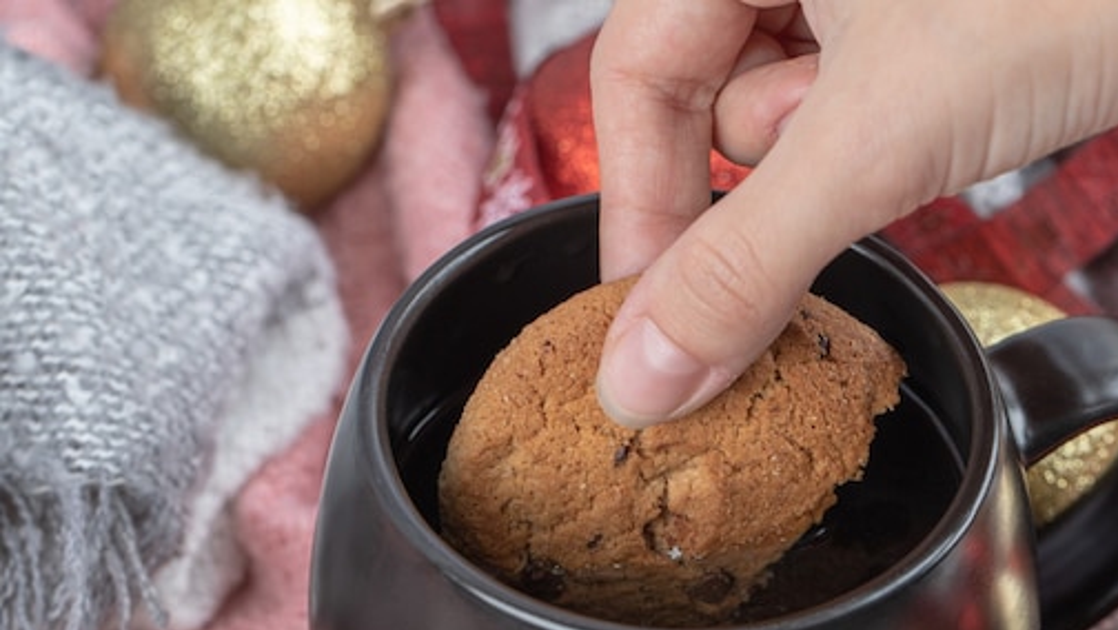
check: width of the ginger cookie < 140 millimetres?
Yep.

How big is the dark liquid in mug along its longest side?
74 millimetres.

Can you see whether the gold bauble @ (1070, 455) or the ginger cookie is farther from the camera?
The gold bauble.

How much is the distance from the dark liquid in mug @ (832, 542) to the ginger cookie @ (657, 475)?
31 millimetres.

